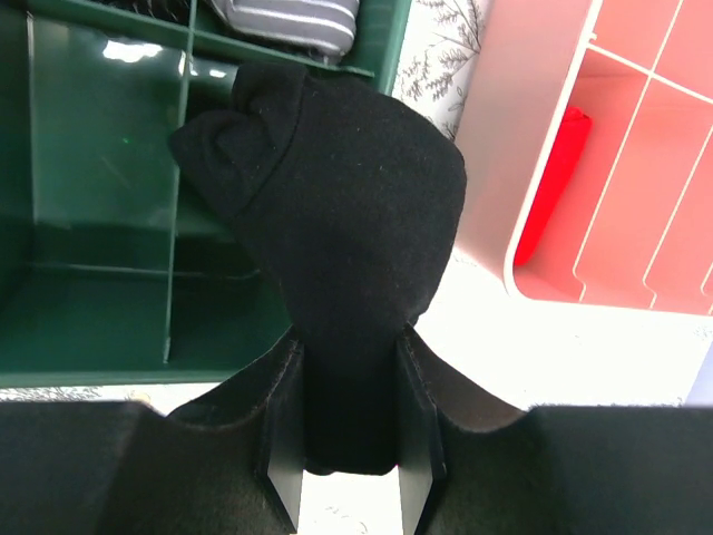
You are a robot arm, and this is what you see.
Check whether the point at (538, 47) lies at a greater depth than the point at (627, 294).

no

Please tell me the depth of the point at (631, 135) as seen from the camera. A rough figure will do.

approx. 27 cm

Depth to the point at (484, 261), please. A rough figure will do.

approx. 22 cm

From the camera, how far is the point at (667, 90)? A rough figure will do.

approx. 22 cm

